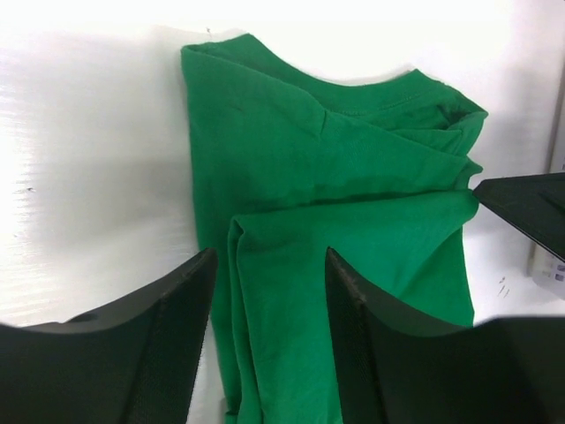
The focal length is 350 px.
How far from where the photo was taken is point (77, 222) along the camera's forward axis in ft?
0.485

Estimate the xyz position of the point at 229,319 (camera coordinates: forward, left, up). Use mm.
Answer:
(181, 28, -54)

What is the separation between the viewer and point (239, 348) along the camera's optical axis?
17.3 cm

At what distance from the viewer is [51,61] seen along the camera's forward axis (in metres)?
0.135

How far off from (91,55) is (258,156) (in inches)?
3.22

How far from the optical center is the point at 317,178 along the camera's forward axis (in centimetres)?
19.4

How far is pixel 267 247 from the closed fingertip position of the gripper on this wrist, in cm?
1.7

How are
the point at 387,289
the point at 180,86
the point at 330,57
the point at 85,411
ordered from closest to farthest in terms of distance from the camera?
the point at 85,411 < the point at 180,86 < the point at 330,57 < the point at 387,289

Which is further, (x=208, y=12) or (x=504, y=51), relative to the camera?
(x=504, y=51)

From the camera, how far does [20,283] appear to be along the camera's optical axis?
140mm

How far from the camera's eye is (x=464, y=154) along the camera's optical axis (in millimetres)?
255

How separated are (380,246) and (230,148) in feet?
0.341

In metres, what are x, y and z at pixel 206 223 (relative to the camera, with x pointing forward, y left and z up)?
(0.169, 0.037, -0.004)

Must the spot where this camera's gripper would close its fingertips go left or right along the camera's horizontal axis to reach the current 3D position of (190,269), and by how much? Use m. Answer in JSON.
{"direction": "left", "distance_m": 0.024}

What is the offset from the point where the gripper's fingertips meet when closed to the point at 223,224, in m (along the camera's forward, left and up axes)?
(0.020, 0.023, 0.012)

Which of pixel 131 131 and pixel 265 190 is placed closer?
pixel 131 131

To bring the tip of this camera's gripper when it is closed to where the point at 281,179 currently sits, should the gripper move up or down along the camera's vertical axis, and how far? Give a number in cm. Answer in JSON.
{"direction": "up", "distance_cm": 3.5}

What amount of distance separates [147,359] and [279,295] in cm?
10.4

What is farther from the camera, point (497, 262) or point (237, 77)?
point (497, 262)

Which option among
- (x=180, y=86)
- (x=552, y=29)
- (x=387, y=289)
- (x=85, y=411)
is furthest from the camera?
(x=552, y=29)

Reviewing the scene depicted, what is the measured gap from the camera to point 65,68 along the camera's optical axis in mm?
138

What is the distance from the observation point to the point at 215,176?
16.5cm

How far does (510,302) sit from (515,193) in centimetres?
23.2

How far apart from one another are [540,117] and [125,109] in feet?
1.309

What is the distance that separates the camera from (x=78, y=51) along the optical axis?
139 millimetres

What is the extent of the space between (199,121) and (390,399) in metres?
0.135

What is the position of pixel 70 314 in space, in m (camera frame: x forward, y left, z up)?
(0.152, 0.094, -0.044)
